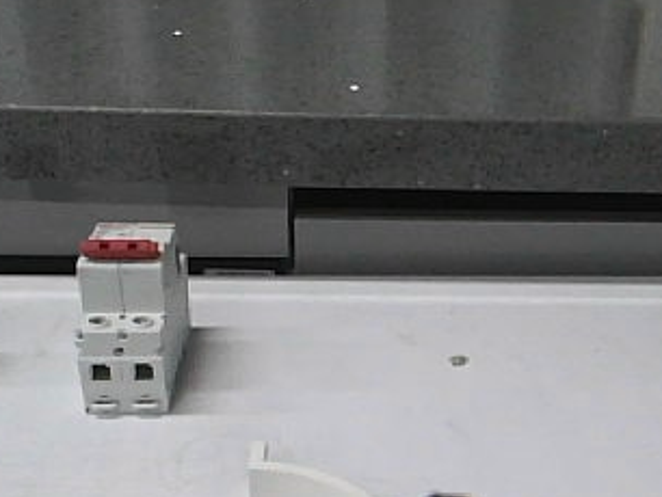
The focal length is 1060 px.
Is the surface at column 184, row 137 nearer the camera than the surface at column 438, row 415, or is it the reverse?
A. the surface at column 184, row 137
B. the surface at column 438, row 415
Answer:
B. the surface at column 438, row 415
Is the gap between the camera and the surface at column 505, row 158 smaller than 8.8 inches?
A. No
B. Yes
Answer:
A. No
Along the viewing direction, how far away is the surface at column 143, row 452?
A. 4.6 inches
B. 17.5 inches
C. 8.9 inches
D. 34.3 inches
Answer:
B. 17.5 inches
What depth would a depth sensor at the camera report for the surface at column 22, row 454?
A. 11.0 inches
B. 17.5 inches
Answer:
B. 17.5 inches
